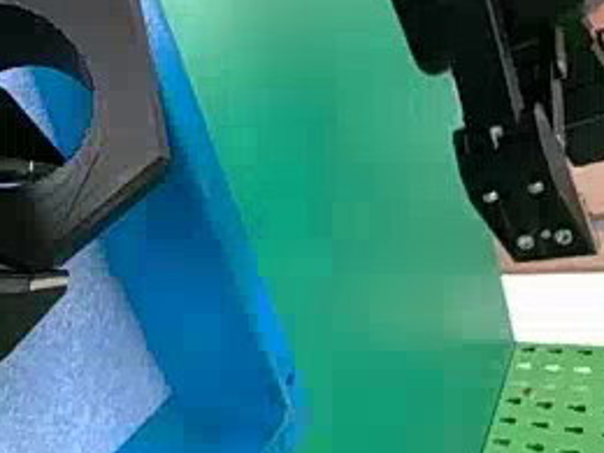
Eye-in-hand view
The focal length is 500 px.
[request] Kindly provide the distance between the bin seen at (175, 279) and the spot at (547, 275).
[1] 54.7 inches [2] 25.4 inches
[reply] 1
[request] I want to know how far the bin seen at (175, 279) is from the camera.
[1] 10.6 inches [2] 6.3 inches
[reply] 1
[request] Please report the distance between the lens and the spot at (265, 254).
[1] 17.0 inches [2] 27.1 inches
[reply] 1
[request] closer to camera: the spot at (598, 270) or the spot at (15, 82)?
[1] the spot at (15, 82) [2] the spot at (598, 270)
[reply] 1
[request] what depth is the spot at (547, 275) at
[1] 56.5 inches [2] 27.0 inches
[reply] 1
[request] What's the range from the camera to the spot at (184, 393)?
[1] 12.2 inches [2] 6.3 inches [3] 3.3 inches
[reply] 1
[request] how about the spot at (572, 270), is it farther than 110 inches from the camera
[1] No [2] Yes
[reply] 1
